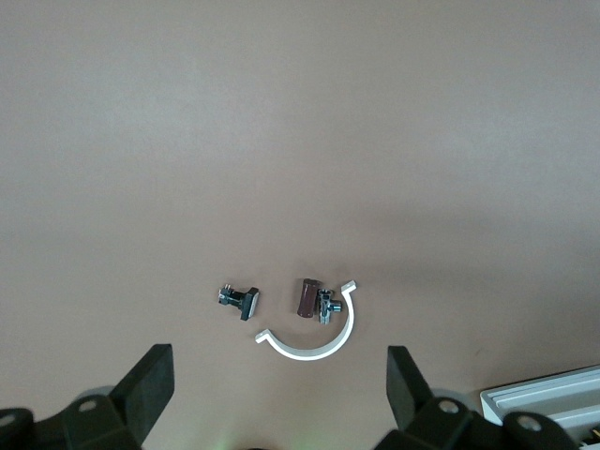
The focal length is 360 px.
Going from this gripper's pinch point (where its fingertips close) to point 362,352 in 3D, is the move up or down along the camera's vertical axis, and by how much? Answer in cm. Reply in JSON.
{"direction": "down", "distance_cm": 16.0}

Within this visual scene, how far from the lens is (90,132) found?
578 mm

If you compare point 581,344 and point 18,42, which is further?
point 581,344

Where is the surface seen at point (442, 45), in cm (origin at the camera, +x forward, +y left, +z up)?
(55.6, -21.5, 28.3)

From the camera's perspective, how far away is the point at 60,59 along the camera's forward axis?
1.825ft

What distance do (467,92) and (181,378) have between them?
2.276 ft

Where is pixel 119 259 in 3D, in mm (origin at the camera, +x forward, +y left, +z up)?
(619, 314, -52)

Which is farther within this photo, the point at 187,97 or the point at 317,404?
the point at 317,404

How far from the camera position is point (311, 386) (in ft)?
2.193

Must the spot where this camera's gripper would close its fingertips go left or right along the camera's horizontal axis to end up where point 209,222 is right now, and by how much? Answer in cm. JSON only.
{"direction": "left", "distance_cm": 14.6}

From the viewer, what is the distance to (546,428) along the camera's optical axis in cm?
9.3

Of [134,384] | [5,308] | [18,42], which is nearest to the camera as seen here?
[134,384]

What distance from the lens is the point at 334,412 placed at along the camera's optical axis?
0.679m

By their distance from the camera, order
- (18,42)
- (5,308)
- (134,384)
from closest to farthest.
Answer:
(134,384) → (18,42) → (5,308)

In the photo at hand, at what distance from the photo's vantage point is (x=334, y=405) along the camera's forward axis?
2.219 ft

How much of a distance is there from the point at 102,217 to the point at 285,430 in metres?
0.509

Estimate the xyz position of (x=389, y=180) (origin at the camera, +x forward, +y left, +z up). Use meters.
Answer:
(0.596, -0.142, 0.080)

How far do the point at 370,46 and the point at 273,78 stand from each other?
158mm

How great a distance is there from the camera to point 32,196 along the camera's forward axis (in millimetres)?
597

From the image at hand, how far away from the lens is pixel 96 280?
626 millimetres

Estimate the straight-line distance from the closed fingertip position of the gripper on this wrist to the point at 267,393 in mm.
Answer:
563

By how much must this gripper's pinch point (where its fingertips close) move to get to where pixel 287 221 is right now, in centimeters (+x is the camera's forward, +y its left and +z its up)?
(44.5, 1.6, 7.4)

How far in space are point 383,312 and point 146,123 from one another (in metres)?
0.508

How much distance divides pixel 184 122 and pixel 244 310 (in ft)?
1.057

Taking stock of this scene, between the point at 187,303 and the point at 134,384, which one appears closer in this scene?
the point at 134,384

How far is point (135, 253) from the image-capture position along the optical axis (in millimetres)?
617

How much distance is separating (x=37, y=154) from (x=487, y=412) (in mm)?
880
